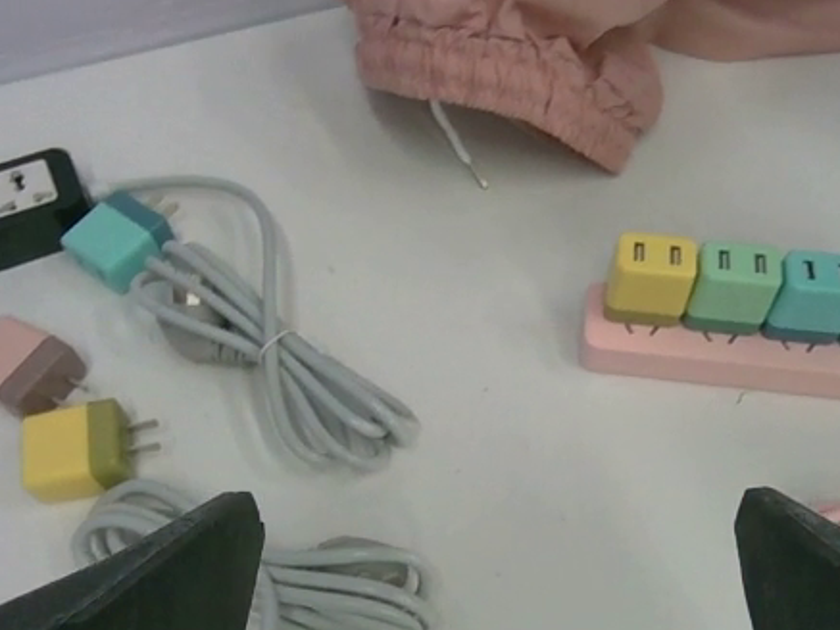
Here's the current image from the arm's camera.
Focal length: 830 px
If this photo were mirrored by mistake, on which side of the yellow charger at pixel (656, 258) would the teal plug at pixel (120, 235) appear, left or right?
right
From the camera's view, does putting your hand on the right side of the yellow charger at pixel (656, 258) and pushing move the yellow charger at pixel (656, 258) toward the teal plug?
yes
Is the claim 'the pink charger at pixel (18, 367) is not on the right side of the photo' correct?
yes
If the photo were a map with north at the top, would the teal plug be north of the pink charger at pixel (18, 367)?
yes
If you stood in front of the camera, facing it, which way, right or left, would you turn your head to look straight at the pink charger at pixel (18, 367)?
right
